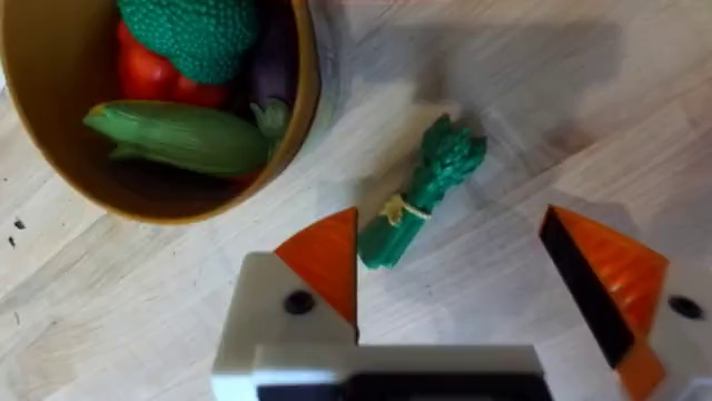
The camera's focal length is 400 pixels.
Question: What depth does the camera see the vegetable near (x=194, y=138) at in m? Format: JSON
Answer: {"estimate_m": 0.191}

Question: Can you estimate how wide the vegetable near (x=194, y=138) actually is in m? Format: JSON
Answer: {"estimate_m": 0.029}

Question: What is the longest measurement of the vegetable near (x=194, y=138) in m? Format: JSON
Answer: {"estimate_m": 0.087}

